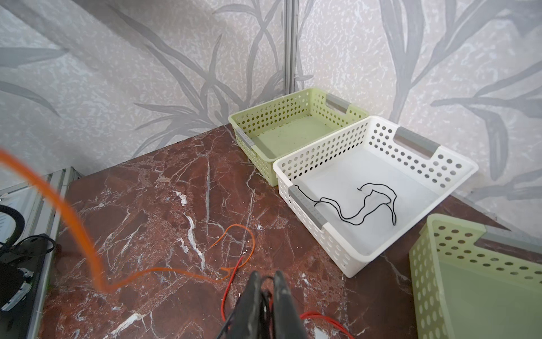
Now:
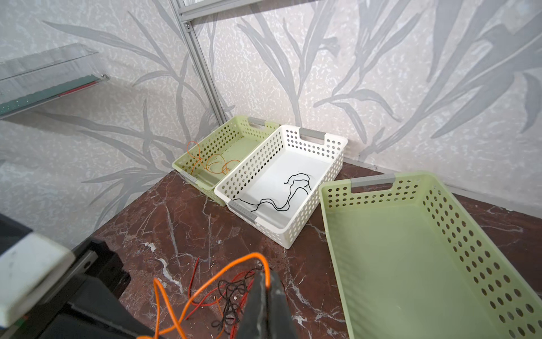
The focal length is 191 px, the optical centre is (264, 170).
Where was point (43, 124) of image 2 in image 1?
[113, 23]
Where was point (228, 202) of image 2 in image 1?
[289, 186]
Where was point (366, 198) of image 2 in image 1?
[491, 261]
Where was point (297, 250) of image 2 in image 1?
[361, 285]
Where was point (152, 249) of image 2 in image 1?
[183, 202]
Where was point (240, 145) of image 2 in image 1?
[305, 124]
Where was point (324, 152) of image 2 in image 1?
[423, 170]
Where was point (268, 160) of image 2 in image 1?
[339, 152]
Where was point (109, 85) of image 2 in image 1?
[190, 3]
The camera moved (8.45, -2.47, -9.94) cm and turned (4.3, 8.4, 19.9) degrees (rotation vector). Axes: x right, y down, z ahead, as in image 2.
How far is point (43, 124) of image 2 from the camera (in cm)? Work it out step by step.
In image 1: (113, 23)
Lens distortion: small, but non-square pixels can throw off triangulation
Depth by eye ~ 48.5 cm
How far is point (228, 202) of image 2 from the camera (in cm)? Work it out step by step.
In image 1: (289, 186)
Lens distortion: small
With the camera's turn undone = (289, 186) rotated by (-4.3, -8.4, -19.9) degrees = (268, 195)
Disparity in x = 268 - 228 = 40 px
Pixels from centre = 268 - 264 = 4 px
Depth = (focal length * move right - pixels from centre * move ahead) / disparity = (191 * 8.45 - 4 * (-9.94)) / 40 = (1613.95 - (-39.76)) / 40 = 1653.71 / 40 = 41.3 cm
